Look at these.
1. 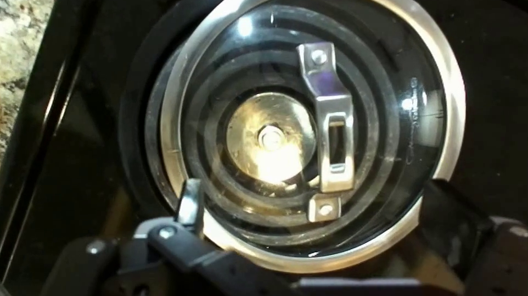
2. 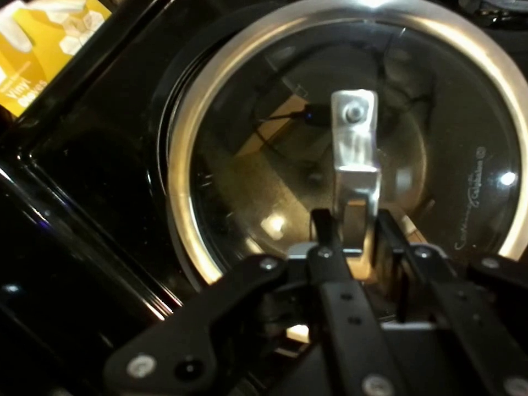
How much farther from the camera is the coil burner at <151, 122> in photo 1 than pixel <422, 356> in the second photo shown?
145 millimetres
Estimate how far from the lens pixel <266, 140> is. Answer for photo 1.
236 millimetres
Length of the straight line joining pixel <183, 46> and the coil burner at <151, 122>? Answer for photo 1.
47 millimetres
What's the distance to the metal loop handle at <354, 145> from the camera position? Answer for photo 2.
156 millimetres
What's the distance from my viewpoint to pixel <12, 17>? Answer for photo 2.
310 millimetres
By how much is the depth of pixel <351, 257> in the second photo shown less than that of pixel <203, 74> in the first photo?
69 millimetres
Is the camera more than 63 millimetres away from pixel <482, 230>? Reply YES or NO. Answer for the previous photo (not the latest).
YES
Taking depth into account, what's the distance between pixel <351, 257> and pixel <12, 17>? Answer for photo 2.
312 millimetres
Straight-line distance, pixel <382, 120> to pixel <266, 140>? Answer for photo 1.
68 millimetres
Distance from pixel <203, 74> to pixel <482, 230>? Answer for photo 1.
157 millimetres
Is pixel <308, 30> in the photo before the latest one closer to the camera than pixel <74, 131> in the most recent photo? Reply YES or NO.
YES
